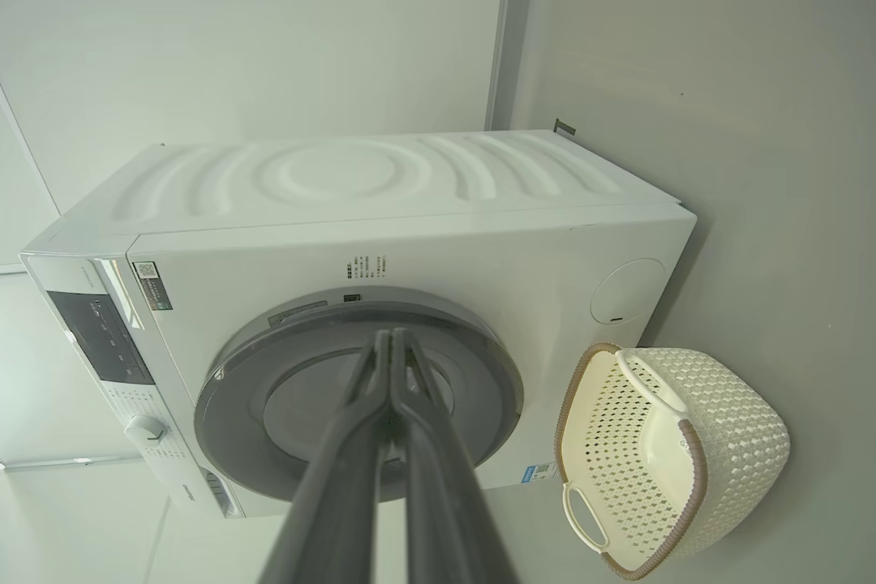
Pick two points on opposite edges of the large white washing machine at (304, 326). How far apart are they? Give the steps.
Physical span: about 68.4 cm
Opposite edges: (67, 336), (651, 312)
Span in the image = sqrt((651 - 67)^2 + (336 - 312)^2) = 584 px
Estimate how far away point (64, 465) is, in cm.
133.1
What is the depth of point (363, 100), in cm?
86.1
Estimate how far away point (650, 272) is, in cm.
45.6
